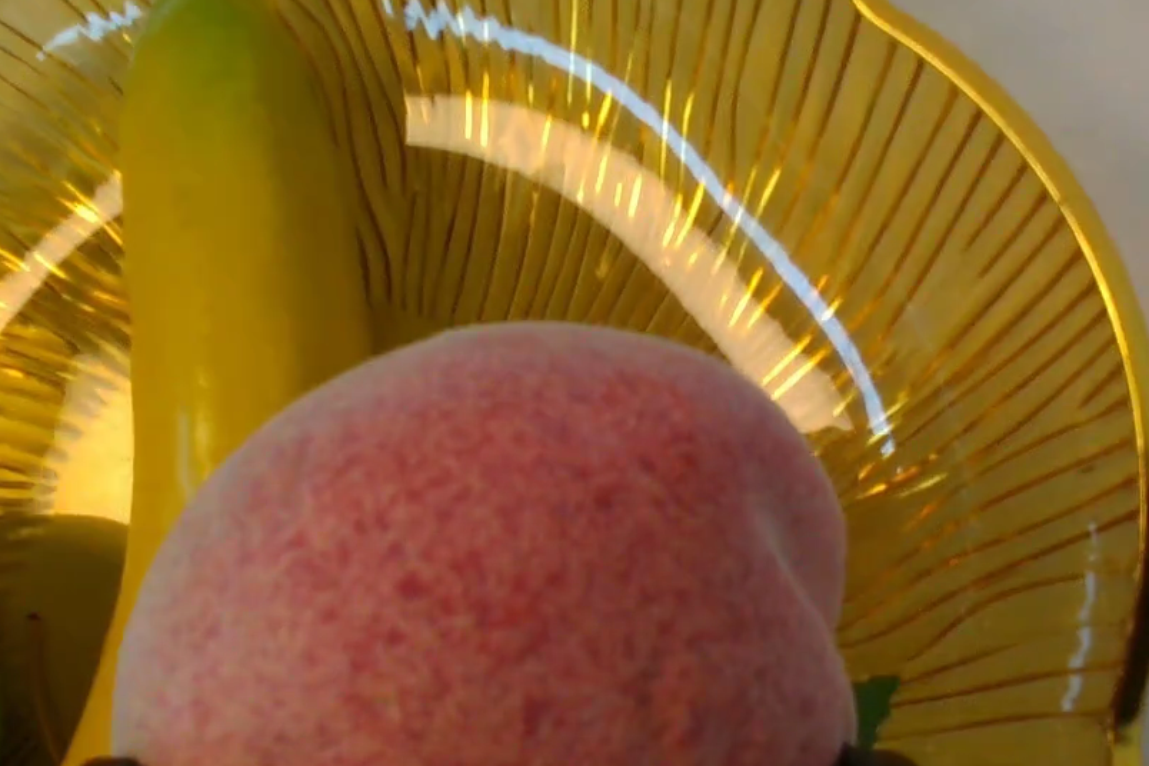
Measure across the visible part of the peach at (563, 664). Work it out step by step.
Physical size ≈ 6.2 cm
Endpoints: (119, 664), (842, 664)
Size in the image = 842 − 119 = 723 px
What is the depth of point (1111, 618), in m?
0.159
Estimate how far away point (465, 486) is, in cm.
10.2
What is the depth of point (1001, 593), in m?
0.172
